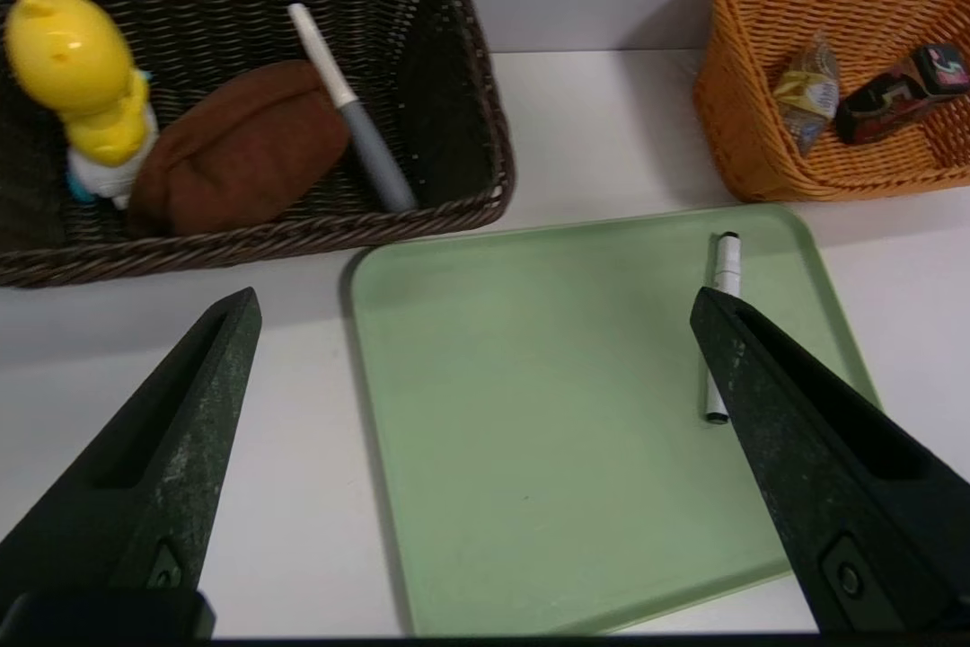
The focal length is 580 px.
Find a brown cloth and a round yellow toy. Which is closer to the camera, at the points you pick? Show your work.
Brown cloth: at (243, 154), depth ~ 32.2 cm
Round yellow toy: at (68, 52), depth ~ 26.6 cm
Depths: 26.6 < 32.2
Closer to the camera: round yellow toy
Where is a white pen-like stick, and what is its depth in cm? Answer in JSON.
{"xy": [727, 270], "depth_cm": 44.4}
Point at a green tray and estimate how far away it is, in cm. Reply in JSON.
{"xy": [583, 522], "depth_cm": 37.4}
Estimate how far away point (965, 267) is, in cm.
51.5
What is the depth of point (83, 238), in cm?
36.5
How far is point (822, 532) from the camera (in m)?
0.082
